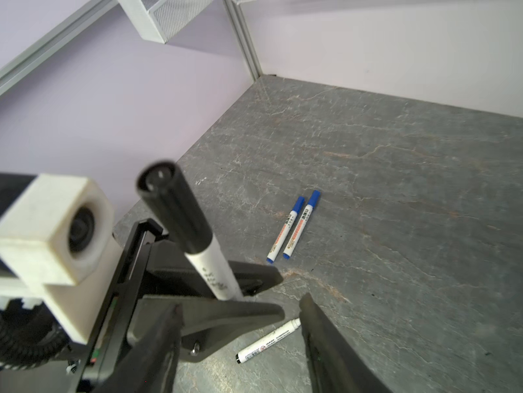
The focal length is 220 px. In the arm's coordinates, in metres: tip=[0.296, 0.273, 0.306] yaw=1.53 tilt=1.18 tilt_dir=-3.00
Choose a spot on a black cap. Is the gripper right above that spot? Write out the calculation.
Black cap: pixel (164, 191)
Where the gripper would land: (264, 326)
Offset right in the image: about 0.004 m
Offset up in the image: about 0.019 m
Image right, in the arm's axes = (cos(yaw), sin(yaw)) = (cos(1.53), sin(1.53)) = (0.041, 0.999)
Image up, in the arm's axes = (-sin(yaw), cos(yaw)) = (-0.999, 0.041)
Move = offset right * image right + offset up * image up = 0.004 * (0.041, 0.999) + 0.019 * (-0.999, 0.041) = (-0.019, 0.005) m
Target = tip + move = (0.296, 0.273) + (-0.019, 0.005) = (0.277, 0.278) m
Length of the move = sqrt((-0.019)^2 + 0.005^2) = 0.01965 m
Lined up (within 0.02 m)? 0.01965 < 0.02, so yes
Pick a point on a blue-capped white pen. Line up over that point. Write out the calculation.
Blue-capped white pen: pixel (306, 213)
Where the gripper would land: (264, 326)
Offset right in the image: about 0.017 m
Offset up in the image: about 0.206 m
Image right, in the arm's axes = (cos(yaw), sin(yaw)) = (cos(1.53), sin(1.53)) = (0.041, 0.999)
Image up, in the arm's axes = (-sin(yaw), cos(yaw)) = (-0.999, 0.041)
Move = offset right * image right + offset up * image up = 0.017 * (0.041, 0.999) + 0.206 * (-0.999, 0.041) = (-0.205, 0.025) m
Target = tip + move = (0.296, 0.273) + (-0.205, 0.025) = (0.091, 0.298) m
Length of the move = sqrt((-0.205)^2 + 0.025^2) = 0.207 m
Already lined up (within 0.02 m)? 0.207 >= 0.02, so no
